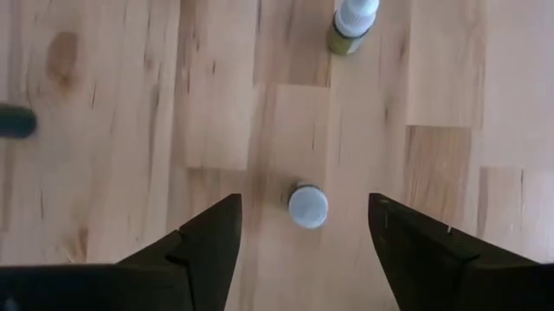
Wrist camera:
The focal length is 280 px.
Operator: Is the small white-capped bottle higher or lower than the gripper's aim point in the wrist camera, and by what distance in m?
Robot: 0.008 m down
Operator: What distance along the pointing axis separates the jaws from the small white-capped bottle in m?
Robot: 0.013 m
